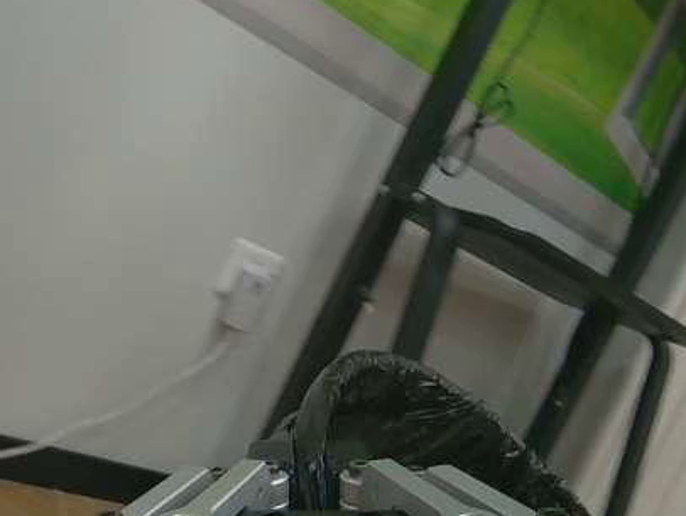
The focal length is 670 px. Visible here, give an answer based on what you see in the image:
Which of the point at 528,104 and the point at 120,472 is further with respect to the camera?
the point at 528,104

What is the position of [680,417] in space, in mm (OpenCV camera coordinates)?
(637, 304, 1317)

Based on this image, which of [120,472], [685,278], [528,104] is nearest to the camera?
[120,472]

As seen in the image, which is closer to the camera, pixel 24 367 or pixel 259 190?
pixel 24 367

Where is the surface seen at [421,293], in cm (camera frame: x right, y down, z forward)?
(8.9, 4.3, 78.9)

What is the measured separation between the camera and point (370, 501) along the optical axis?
0.185 metres

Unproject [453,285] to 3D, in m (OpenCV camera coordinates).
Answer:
(0.186, 0.048, 1.165)

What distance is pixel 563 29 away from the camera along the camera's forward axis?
1.152m

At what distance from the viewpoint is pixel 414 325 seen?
0.785 m

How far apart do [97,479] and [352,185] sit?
57.6 centimetres

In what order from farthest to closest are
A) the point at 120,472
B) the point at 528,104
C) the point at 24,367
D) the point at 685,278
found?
the point at 685,278
the point at 528,104
the point at 120,472
the point at 24,367

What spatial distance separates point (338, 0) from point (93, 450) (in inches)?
28.51

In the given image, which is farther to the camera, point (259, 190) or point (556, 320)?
point (556, 320)

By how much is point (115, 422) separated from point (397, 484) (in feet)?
2.763

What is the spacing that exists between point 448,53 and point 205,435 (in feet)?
2.129

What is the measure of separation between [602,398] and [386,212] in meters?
0.633

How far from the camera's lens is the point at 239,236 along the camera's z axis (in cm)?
95.4

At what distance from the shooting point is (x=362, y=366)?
0.922 ft

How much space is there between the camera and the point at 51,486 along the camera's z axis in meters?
0.888

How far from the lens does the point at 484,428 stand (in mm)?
311

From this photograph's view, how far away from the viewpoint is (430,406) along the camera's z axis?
0.305 m

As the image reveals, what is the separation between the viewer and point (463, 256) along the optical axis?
1157 millimetres

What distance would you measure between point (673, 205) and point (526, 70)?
0.346m
